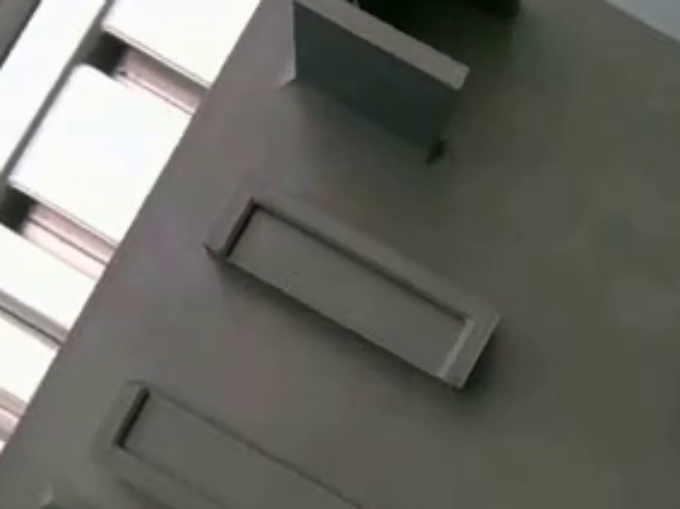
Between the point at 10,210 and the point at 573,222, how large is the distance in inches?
4.74

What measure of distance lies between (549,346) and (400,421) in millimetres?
34

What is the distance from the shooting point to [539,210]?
201 millimetres

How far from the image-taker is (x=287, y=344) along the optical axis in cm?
19.5

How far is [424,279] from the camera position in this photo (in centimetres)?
18.7

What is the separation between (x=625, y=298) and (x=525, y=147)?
0.123ft

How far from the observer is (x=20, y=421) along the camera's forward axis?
0.192 m

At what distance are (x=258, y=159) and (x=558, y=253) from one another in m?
0.065

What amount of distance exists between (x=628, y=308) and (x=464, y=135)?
0.161 ft

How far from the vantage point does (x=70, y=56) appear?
212 mm

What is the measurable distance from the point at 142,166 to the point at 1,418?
2.47 inches

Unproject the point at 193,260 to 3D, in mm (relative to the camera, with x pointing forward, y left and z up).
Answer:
(198, 30, -1)

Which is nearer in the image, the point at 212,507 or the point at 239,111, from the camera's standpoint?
the point at 212,507

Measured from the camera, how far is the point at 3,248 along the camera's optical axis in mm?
205

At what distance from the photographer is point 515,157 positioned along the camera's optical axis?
7.99 inches

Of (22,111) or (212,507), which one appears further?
(22,111)

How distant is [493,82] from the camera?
0.205 metres

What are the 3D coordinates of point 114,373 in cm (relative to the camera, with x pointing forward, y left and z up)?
(19.3, 4.7, -2.5)

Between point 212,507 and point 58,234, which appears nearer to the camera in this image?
point 212,507

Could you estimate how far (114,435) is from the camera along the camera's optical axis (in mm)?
181

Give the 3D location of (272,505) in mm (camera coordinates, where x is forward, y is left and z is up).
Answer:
(182, 13, -49)
